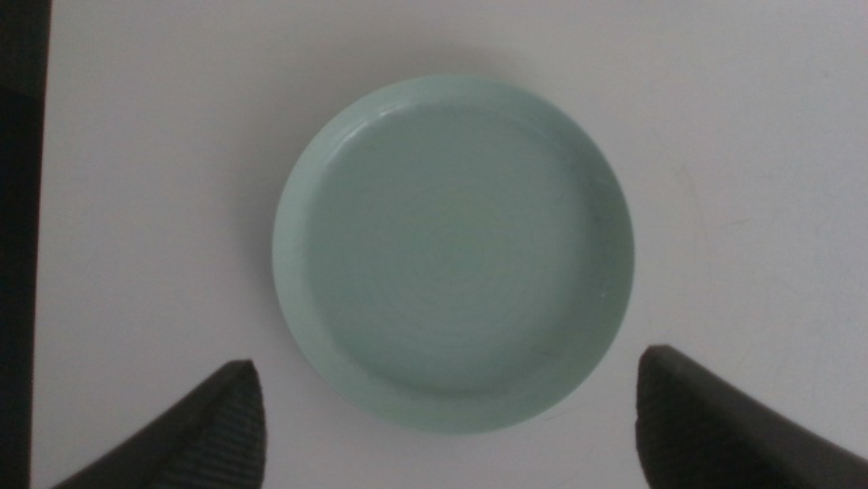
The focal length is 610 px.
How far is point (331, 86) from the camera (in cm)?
34.1
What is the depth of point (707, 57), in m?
0.348
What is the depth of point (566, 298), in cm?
33.5
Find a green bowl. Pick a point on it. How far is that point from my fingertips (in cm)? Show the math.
Where the fingertips would meet: pixel (454, 405), depth ~ 11.9 cm
Green bowl: pixel (455, 251), depth ~ 33.6 cm
Ahead = object depth - fingertip depth = 33.6 - 11.9 = 21.7 cm
Right of the fingertips ~ 0.8 cm
Down from the fingertips ~ -2.7 cm
Total distance = sqrt(ahead**2 + right**2 + down**2) = sqrt(21.7**2 + 0.8**2 + (-2.7)**2) = 21.9 cm
